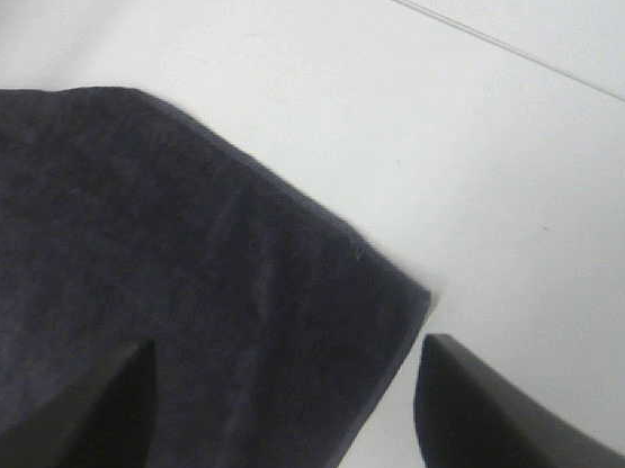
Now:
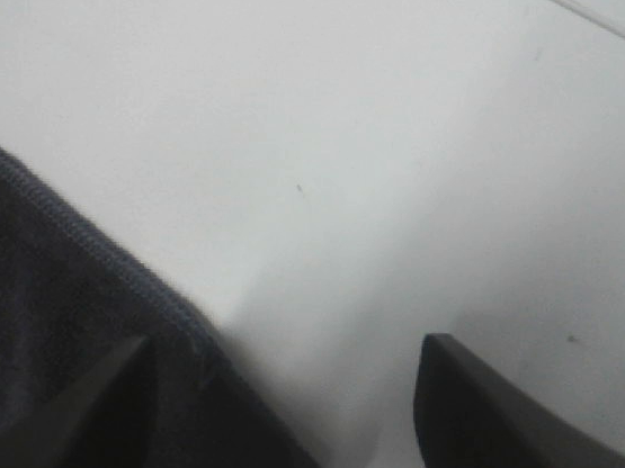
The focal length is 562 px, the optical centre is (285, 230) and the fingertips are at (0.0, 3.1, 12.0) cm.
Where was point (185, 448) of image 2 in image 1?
[350, 289]
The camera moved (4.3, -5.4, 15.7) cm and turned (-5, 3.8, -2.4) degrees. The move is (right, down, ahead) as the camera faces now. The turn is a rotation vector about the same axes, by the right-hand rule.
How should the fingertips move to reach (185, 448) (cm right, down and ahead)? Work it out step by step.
Match in image 1: (350, 289)
Lens distortion: small
With the camera's turn undone = (350, 289) rotated by (5, -3.8, 2.4) degrees = (311, 241)
Parallax in y = 241 - 448 = -207 px
Pixels from centre = 241 - 230 = 11 px
Depth = (focal length * move down - pixels from centre * move ahead) / parallax = (562 * (-5.4) - 11 * 15.7) / (-207) = (-3034.8 - 172.7) / (-207) = -3207.5 / (-207) = 15.5 cm
Right of the camera = (x - centre x) * depth / focal length = (185 - 285) * 15.5 / 562 = -2.8 cm
Down from the camera = (y - centre y) * depth / focal length = (448 - 230) * 15.5 / 562 = 6.0 cm
From the fingertips = (right, down, depth) - fingertips = (-2.8, 6.0, 15.5) - (0.0, 3.1, 12.0) = (-2.8, 2.9, 3.5) cm
Between the fingers? no
